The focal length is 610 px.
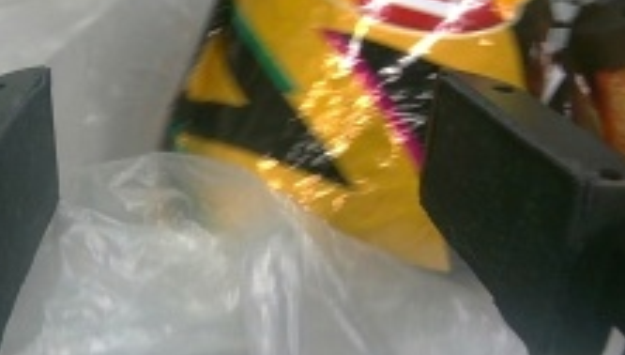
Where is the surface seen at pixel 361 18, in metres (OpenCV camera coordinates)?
(0.011, -0.038, 0.148)

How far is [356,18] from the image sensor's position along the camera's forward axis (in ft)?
0.485

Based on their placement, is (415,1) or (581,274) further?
(415,1)

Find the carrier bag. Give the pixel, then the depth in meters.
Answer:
(195, 342), 0.154 meters

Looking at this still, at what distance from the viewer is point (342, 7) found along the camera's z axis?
148 millimetres

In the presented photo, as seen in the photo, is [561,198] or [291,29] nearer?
[561,198]

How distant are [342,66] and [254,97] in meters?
0.023

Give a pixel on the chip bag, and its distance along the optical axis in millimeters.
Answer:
(392, 4), 147 millimeters

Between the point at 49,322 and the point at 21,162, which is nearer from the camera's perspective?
the point at 21,162

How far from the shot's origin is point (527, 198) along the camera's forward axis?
3.54 inches

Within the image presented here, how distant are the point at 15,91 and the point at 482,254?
0.077 m

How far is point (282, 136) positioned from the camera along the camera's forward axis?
6.07 inches

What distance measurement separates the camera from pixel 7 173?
7.8 centimetres

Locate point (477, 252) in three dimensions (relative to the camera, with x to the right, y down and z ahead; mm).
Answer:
(25, 11, 102)

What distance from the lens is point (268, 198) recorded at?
15.7 cm

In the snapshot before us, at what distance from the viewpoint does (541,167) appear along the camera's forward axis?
8.7cm

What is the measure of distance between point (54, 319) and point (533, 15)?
0.440 feet

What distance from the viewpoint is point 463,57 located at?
150 millimetres

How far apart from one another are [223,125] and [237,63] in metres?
0.016
